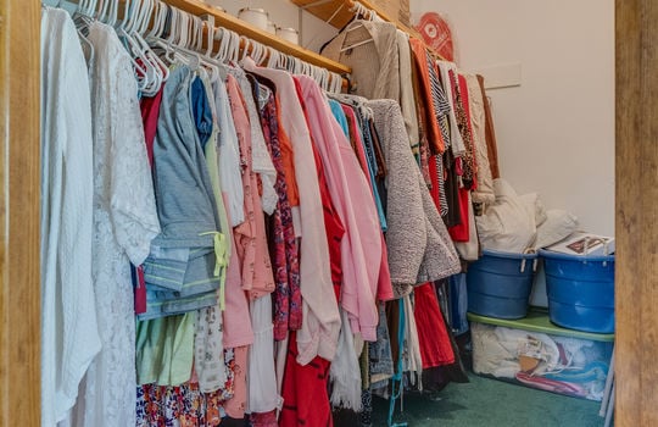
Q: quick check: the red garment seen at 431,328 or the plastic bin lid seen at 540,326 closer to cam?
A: The red garment
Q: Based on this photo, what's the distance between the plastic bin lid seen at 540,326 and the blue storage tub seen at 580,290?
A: About 25 cm
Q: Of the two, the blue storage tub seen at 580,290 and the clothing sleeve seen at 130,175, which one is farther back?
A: The blue storage tub
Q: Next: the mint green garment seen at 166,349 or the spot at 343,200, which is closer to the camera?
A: The mint green garment seen at 166,349
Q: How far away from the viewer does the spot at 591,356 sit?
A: About 230 cm
